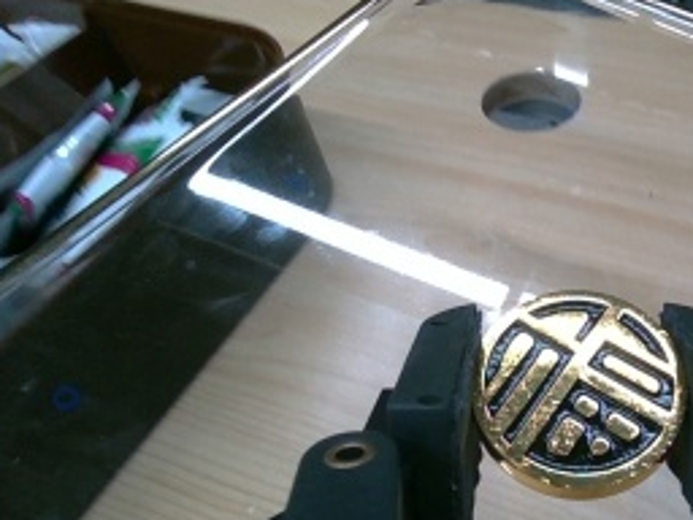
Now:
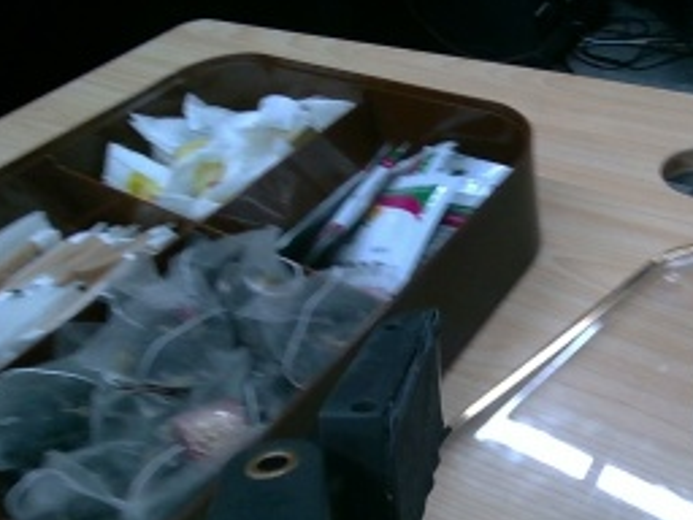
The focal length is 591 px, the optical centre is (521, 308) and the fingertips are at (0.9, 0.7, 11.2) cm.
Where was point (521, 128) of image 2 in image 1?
[274, 56]
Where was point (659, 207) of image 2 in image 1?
[475, 146]
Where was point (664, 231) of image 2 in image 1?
[477, 175]
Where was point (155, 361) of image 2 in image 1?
out of view
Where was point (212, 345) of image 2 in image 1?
out of view
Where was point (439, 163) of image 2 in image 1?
[178, 107]
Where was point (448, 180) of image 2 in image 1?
[177, 129]
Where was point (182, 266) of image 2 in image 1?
out of view
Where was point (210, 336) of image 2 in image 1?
out of view
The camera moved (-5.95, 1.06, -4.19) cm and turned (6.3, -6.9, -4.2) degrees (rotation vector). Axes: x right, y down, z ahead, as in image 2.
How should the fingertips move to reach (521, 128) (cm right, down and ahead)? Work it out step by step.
Match in image 1: (274, 56)
Lens distortion: small
Corrected for the turn = (274, 56) rotated by (-6.3, 6.9, 4.2) degrees = (377, 124)
Disparity in x = 377 - 521 = -144 px
Pixels from centre = 377 - 521 = -144 px
Depth = (focal length * move right - pixels from centre * move ahead) / disparity = (591 * (-5.95) - (-144) * (-4.19)) / (-144) = (-3516.45 - 603.36) / (-144) = -4119.81 / (-144) = 28.6 cm
Right of the camera = (x - centre x) * depth / focal length = (521 - 521) * 28.6 / 591 = 0.0 cm
Down from the camera = (y - centre y) * depth / focal length = (128 - 308) * 28.6 / 591 = -8.7 cm
From the fingertips = (right, down, depth) - fingertips = (0.0, -8.7, 28.6) - (0.9, 0.7, 11.2) = (-0.9, -9.4, 17.4) cm
If I closed now, would that point be between the fingertips? no
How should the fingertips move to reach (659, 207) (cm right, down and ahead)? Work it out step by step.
Match in image 1: (475, 146)
Lens distortion: small
Corrected for the turn = (475, 146) rotated by (-6.3, 6.9, 4.2) degrees = (556, 214)
Disparity in x = 556 - 659 = -103 px
Pixels from centre = 556 - 521 = 35 px
Depth = (focal length * move right - pixels from centre * move ahead) / disparity = (591 * (-5.95) - 35 * (-4.19)) / (-103) = (-3516.45 - (-146.65)) / (-103) = -3369.8 / (-103) = 32.7 cm
Right of the camera = (x - centre x) * depth / focal length = (659 - 521) * 32.7 / 591 = 7.6 cm
Down from the camera = (y - centre y) * depth / focal length = (207 - 308) * 32.7 / 591 = -5.6 cm
From the fingertips = (right, down, depth) - fingertips = (7.6, -5.6, 32.7) - (0.9, 0.7, 11.2) = (6.7, -6.3, 21.5) cm
If I closed now, would that point be between the fingertips? no
